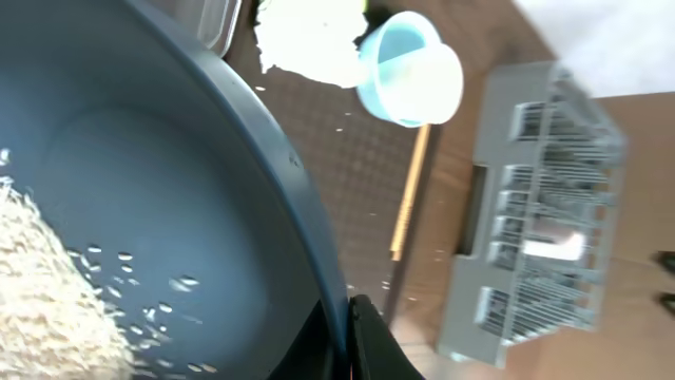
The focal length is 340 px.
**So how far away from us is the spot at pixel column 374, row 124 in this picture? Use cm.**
40.7 cm

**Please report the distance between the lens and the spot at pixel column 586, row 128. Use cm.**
71.9 cm

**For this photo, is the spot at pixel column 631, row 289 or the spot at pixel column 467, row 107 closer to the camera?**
the spot at pixel column 467, row 107

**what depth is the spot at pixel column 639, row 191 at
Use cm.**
81.7 cm

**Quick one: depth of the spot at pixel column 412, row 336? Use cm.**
51.5 cm

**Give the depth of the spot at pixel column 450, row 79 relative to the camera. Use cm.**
35.3 cm

